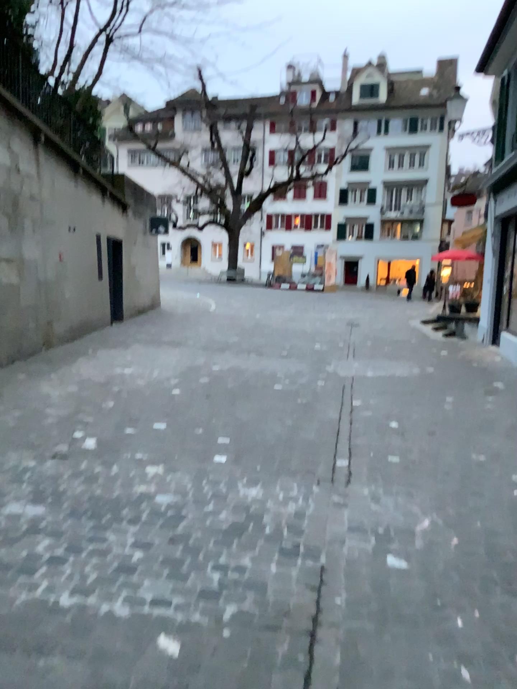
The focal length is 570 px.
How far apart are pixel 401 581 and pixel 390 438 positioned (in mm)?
2216

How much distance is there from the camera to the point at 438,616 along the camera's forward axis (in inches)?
86.3

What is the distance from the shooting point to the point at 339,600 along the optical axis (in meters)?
2.31

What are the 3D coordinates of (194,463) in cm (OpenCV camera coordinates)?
(-43, 85, 386)

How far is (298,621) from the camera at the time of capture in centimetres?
216

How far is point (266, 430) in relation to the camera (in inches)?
185

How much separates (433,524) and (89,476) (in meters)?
2.03

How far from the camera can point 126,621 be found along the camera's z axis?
209cm

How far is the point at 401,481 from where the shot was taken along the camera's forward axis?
3664mm

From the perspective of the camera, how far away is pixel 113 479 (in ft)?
11.4

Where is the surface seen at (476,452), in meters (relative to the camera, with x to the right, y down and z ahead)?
(1.61, 0.85, 4.20)

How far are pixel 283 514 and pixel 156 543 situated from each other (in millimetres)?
746

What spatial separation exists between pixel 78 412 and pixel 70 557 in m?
2.48

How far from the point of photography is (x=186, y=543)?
2.71m

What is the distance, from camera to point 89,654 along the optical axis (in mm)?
1912

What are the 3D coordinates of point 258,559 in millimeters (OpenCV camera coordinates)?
(5, 1019, 2604)
